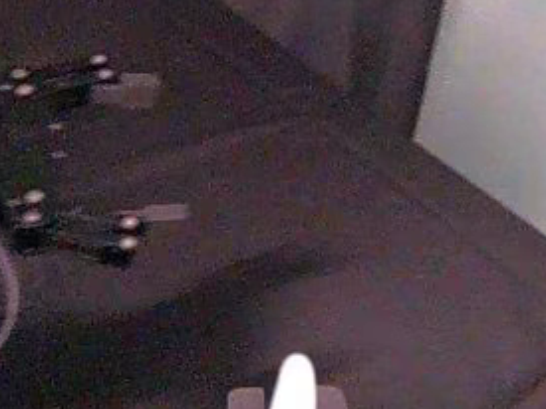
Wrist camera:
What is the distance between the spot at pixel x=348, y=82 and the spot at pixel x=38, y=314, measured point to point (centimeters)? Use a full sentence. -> From the spot at pixel x=348, y=82 to the spot at pixel x=38, y=314 it is 61.2 centimeters.
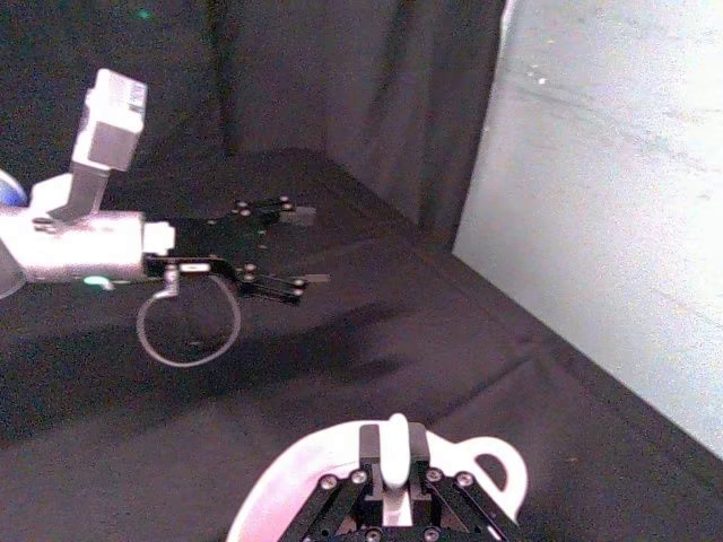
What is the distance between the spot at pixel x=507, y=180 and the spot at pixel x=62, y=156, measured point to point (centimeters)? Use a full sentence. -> From the spot at pixel x=507, y=180 to the spot at pixel x=62, y=156 it is 77.4 centimeters.
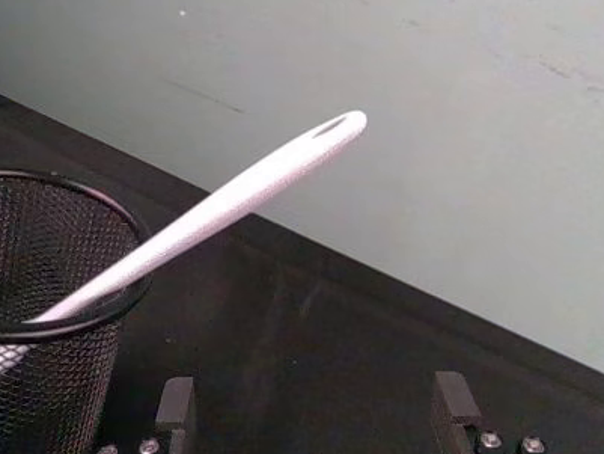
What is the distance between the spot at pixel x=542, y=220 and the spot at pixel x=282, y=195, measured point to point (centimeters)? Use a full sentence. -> From the spot at pixel x=542, y=220 to the spot at pixel x=282, y=195 it is 31.8 centimeters.
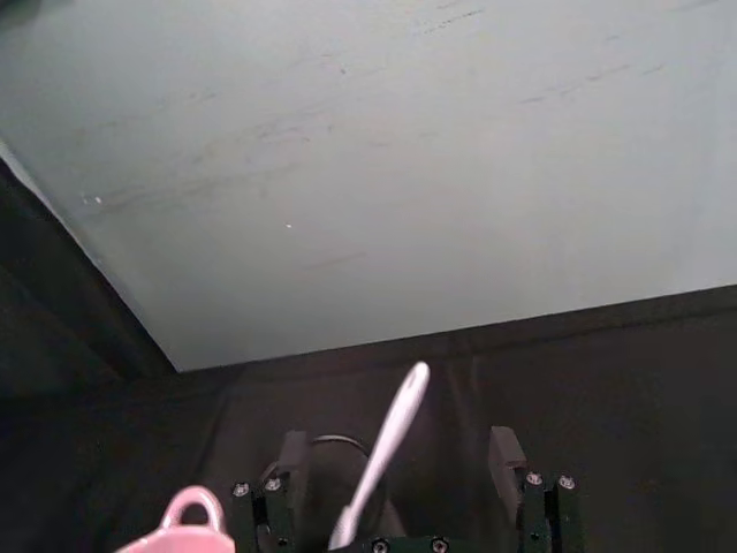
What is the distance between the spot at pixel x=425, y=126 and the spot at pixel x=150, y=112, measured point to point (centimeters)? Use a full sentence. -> From the spot at pixel x=425, y=126 to the spot at pixel x=150, y=112 it is 43.3 centimeters.
